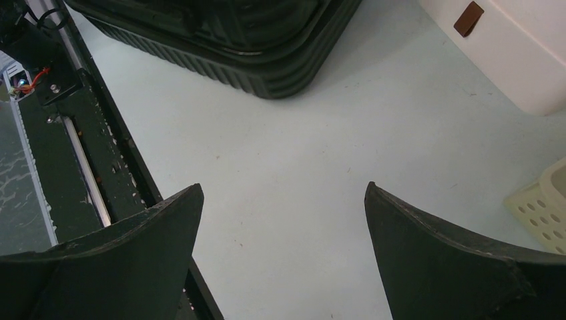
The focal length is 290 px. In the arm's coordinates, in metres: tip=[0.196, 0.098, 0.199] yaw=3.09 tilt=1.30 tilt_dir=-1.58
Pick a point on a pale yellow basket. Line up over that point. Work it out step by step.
Pale yellow basket: pixel (535, 205)
Spot straight below the gripper: (308, 241)
Offset right in the picture ≈ 0.211 m
Offset up in the picture ≈ 0.020 m
Picture right, in the arm's axes = (cos(yaw), sin(yaw)) = (cos(3.09), sin(3.09)) = (-0.999, 0.052)
Picture up, in the arm's axes = (-sin(yaw), cos(yaw)) = (-0.052, -0.999)
Move = offset right × picture right + offset up × picture up = 0.211 × (-0.999, 0.052) + 0.020 × (-0.052, -0.999) = (-0.212, -0.009) m
New position = tip + move = (0.196, 0.098) + (-0.212, -0.009) = (-0.016, 0.089) m
Distance to move = √((-0.212)² + (-0.009)²) = 0.212 m
Lined up before moving (within 0.02 m)? 0.212 ≥ 0.02, so no
